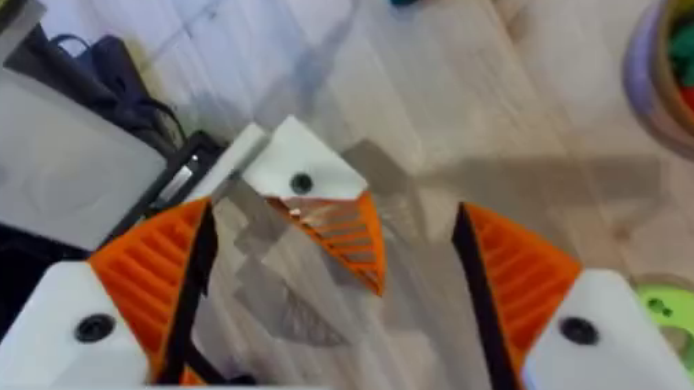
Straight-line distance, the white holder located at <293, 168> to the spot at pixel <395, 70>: 19.1 cm.
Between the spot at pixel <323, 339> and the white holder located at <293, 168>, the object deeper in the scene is the spot at pixel <323, 339>.
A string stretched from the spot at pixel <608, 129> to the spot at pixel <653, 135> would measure 2.9 cm.
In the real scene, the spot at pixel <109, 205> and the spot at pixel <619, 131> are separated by 33.9 cm, point to point.
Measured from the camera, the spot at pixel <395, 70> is 40.2 cm away.
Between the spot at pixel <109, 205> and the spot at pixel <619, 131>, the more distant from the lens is the spot at pixel <619, 131>.
